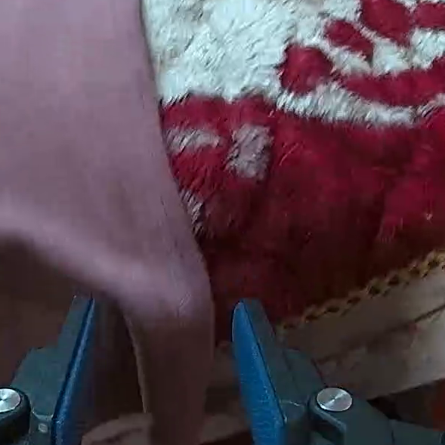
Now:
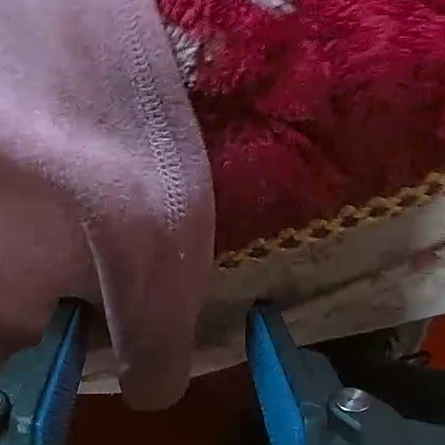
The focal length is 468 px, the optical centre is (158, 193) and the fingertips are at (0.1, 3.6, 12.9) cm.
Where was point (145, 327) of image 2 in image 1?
[167, 392]
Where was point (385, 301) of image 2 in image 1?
[354, 377]
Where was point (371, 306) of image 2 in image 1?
[340, 379]
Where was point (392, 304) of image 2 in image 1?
[360, 380]
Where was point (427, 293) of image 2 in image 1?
[388, 369]
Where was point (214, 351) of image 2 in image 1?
[220, 417]
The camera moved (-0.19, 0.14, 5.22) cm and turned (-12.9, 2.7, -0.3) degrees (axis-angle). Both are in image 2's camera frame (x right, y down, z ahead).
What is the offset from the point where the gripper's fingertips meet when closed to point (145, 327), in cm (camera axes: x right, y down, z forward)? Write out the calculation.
Same point in image 1: (167, 392)
Lens distortion: too large to triangulate
Estimated depth ≈ 10.3 cm
Right of the camera = (x − centre x) × depth / focal length = (145 − 158) × 10.3 / 468 = -0.3 cm
Down from the camera = (y − centre y) × depth / focal length = (327 − 193) × 10.3 / 468 = 2.9 cm
From the fingertips = (right, down, depth) − fingertips = (-0.3, 2.9, 10.3) − (0.1, 3.6, 12.9) = (-0.4, -0.7, -2.6) cm
Between the fingers? maybe
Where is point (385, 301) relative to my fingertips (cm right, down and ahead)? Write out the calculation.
Same point in image 1: (354, 377)
Lens distortion: large, but it has little effect on this depth
With the camera's turn undone = (354, 377) rotated by (12.9, -2.7, 0.3) degrees = (317, 262)
Shift in x = 317 − 385 = -68 px
Pixels from centre = 317 − 158 = 159 px
Depth = (focal length × move right − pixels from centre × move ahead) / shift = (468 × (-0.19) − 159 × 5.22) / (-68) = (-88.92 − 829.98) / (-68) = -918.9 / (-68) = 13.5 cm
Right of the camera ≈ 7.3 cm
Down from the camera ≈ 3.5 cm
From the fingertips = (right, down, depth) − fingertips = (7.3, 3.5, 13.5) − (0.1, 3.6, 12.9) = (7.2, -0.1, 0.6) cm
Between the fingers? no
